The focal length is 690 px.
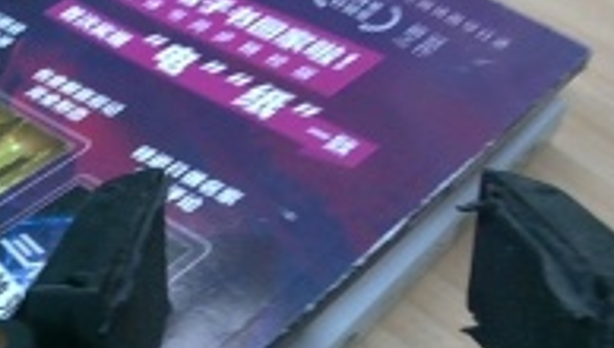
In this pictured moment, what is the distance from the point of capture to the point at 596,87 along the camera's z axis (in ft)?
0.777

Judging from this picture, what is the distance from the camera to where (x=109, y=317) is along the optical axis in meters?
0.071

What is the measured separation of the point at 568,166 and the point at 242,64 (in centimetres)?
10.2

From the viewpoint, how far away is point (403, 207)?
0.540 feet

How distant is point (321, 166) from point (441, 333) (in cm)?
5.1

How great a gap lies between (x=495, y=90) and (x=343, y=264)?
7.2cm

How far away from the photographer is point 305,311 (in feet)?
0.478

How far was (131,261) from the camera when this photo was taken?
8.0cm

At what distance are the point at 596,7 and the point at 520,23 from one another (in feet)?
0.254

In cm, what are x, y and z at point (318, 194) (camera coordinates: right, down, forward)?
(0.2, 0.5, 16.7)

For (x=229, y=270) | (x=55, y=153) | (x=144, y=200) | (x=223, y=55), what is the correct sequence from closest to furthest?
(x=144, y=200) → (x=229, y=270) → (x=55, y=153) → (x=223, y=55)

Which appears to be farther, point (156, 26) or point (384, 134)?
point (156, 26)

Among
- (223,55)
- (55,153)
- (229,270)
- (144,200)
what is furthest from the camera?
(223,55)

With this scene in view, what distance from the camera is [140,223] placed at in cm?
8.7

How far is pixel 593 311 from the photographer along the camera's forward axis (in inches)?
2.91

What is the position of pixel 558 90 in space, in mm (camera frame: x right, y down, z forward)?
(69, -23, 195)

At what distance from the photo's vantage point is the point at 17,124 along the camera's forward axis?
18.3 centimetres

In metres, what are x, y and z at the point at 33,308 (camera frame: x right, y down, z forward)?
(-0.029, 0.014, 0.070)

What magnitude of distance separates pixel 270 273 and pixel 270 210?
0.018 metres

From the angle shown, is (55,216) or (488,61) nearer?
(55,216)

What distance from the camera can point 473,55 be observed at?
0.659 ft

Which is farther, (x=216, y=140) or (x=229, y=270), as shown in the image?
(x=216, y=140)
